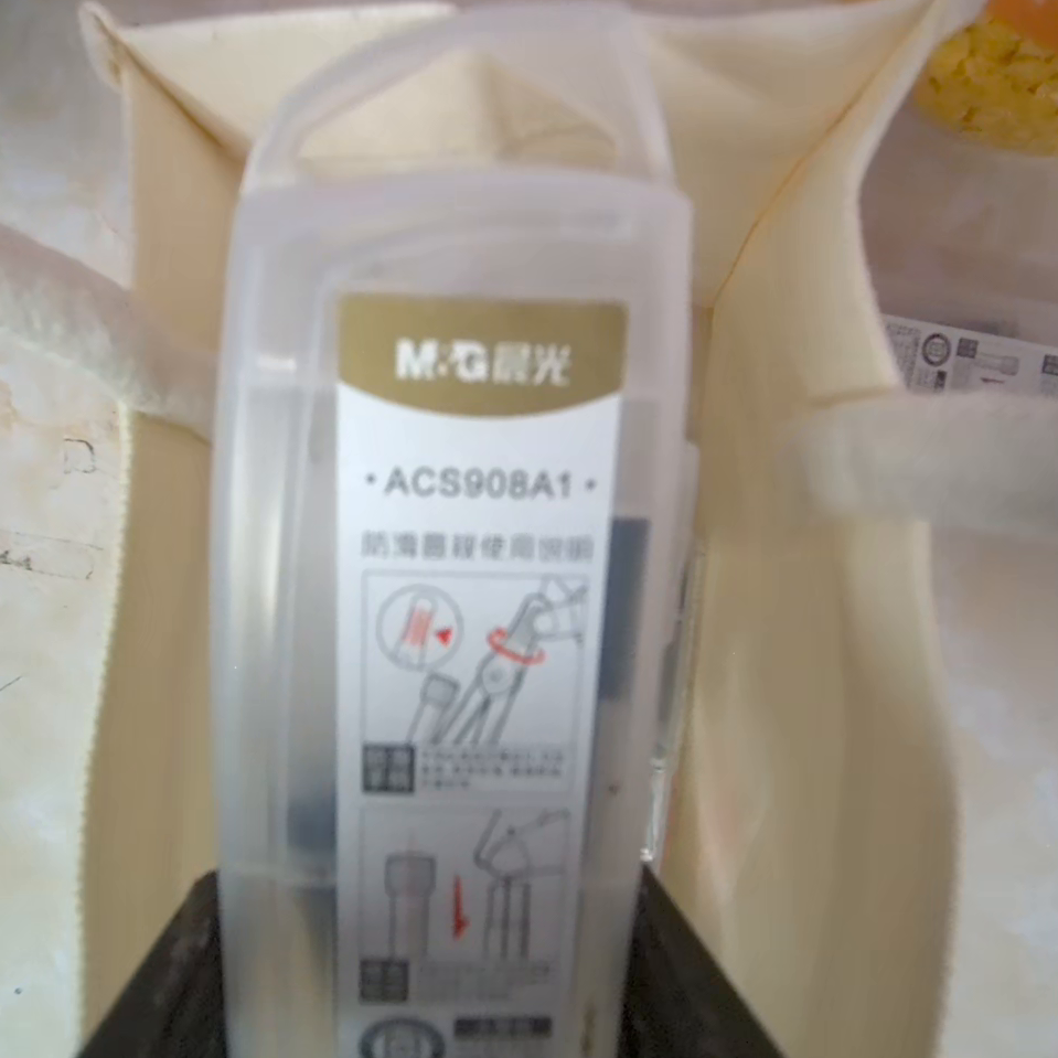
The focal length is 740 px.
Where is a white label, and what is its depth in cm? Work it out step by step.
Location: (472, 501)
Edges: (339, 781), (587, 782)
Apparent size = √((587 − 339)² + (782 − 781)²) = 248 px
Actual size ≈ 2.5 cm
Distance from the camera = focal length × actual size / apparent size = 740 × 2.5 / 248 = 7.5 cm
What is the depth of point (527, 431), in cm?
6.8
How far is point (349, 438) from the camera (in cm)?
6.8
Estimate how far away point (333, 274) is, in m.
0.068
